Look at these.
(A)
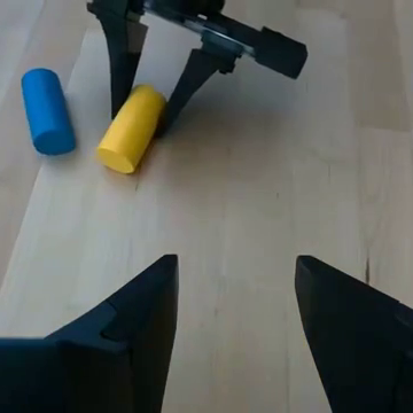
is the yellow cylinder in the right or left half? left
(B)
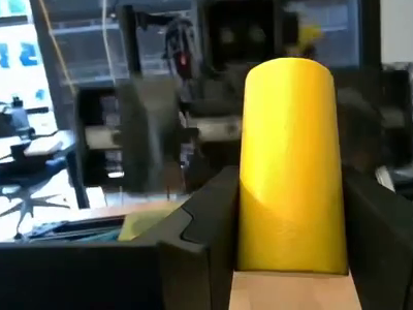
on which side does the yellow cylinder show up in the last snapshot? right
